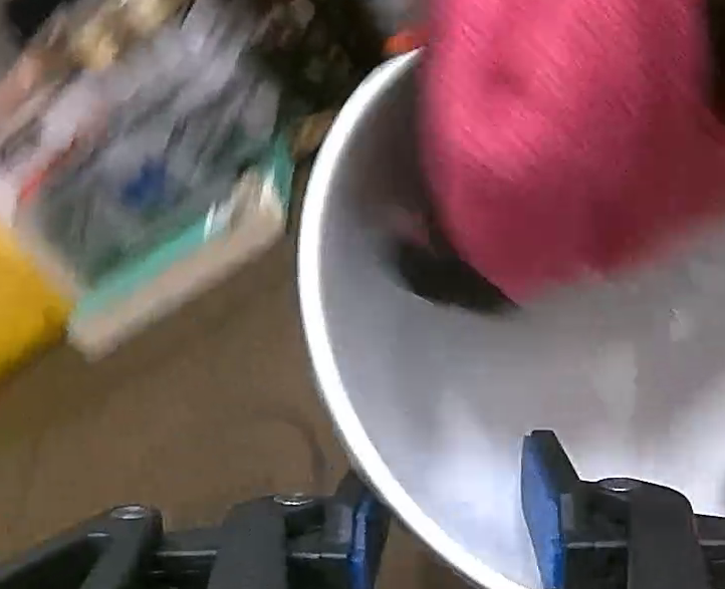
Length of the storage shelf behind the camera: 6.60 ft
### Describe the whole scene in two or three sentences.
A dark gripper with blue-lined jaws straddles the rim of a round white container, and a pinkish-red fabric item hangs over the container's opening. The container is on a brown surface, and a blurry box of assorted items sits to the left beside something yellow.

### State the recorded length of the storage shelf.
6.60 ft

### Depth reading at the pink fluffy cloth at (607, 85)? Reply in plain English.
The camera is 11.3 centimeters from the pink fluffy cloth at (607, 85).

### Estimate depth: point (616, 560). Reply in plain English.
Point (616, 560) sits about 9.5 centimeters away.

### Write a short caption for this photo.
Gripper at a container's rim

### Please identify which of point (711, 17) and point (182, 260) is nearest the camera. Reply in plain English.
It's point (711, 17).

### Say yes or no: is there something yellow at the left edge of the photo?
Yes, there is a yellow object at the left edge.

